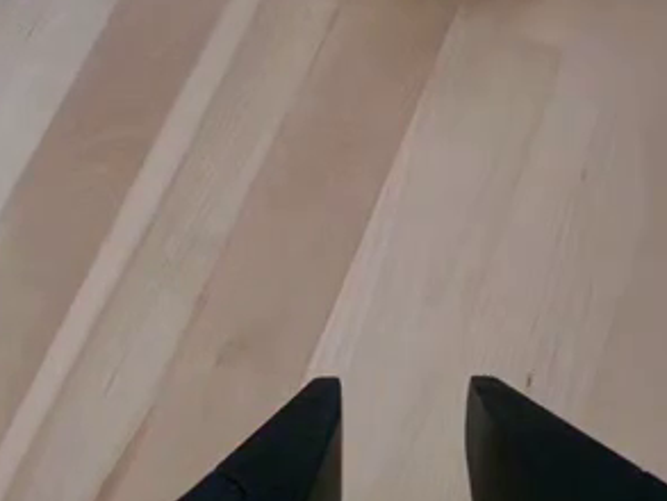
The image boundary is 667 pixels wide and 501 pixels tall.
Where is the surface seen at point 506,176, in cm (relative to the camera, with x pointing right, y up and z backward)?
(6.6, 2.8, -28.2)

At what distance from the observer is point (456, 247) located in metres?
0.274

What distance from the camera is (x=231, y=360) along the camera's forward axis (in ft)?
0.880

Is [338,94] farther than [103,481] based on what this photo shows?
Yes

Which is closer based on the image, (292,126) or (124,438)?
(124,438)

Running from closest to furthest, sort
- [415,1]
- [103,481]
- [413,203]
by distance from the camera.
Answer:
[103,481]
[413,203]
[415,1]

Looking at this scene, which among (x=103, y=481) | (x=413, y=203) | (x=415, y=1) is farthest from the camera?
(x=415, y=1)

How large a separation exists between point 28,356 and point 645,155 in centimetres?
24.5

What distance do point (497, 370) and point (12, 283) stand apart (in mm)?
188

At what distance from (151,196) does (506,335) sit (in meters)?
0.147

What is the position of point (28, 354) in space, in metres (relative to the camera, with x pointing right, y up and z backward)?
(-0.115, -0.039, -0.277)

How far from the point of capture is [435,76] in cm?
29.9

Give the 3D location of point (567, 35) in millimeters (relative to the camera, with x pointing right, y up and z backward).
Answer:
(94, 86, -300)

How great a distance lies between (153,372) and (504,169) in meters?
0.152

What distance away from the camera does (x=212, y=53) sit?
0.314m

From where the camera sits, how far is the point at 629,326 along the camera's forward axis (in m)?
0.258

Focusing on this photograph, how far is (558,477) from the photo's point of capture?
0.074m

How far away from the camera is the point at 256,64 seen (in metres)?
0.310

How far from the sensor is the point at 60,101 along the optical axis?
31.4cm

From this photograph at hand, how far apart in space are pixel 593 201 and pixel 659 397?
0.244 ft

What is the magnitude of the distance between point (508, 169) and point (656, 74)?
0.071m

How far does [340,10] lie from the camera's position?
0.315 meters
